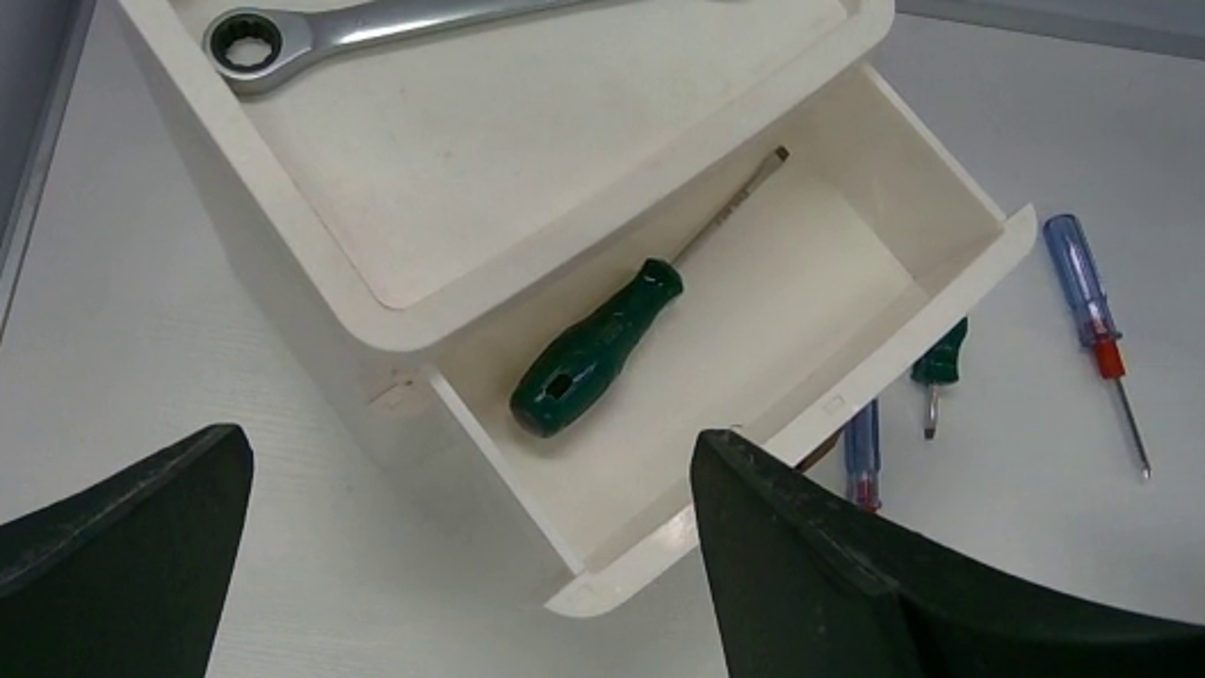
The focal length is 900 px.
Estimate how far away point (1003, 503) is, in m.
0.57
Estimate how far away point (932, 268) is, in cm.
41.1
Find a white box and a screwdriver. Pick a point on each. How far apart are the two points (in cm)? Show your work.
White box: pixel (425, 204), depth ≈ 33.0 cm
Screwdriver: pixel (1069, 247), depth ≈ 61.7 cm
Gap across the image ≈ 42.4 cm
Depth gap = 61.7 − 33.0 = 28.7 cm
Total distance = √(gap across the image² + depth gap²) = √(42.4² + 28.7²) = 51.2 cm
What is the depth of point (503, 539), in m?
0.53
